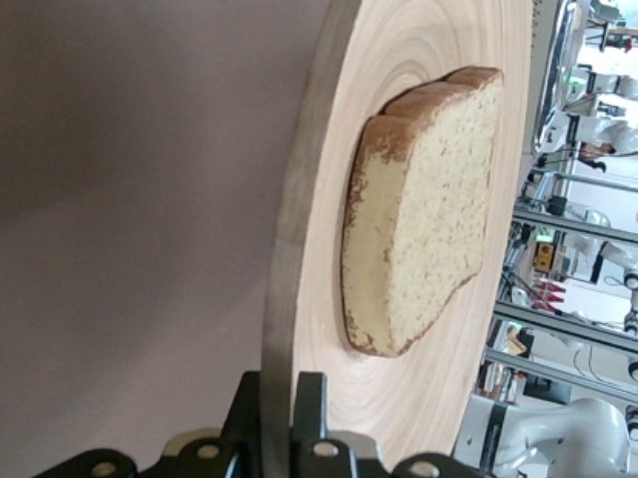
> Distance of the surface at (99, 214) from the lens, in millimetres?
~334 mm.
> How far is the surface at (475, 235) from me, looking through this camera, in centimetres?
~26.6 cm.
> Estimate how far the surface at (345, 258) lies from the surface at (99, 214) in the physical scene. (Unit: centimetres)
~18.5 cm.
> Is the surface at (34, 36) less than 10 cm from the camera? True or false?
False.
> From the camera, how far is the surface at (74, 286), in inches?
~13.0 in.
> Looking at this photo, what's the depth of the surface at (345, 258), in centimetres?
~20.6 cm.
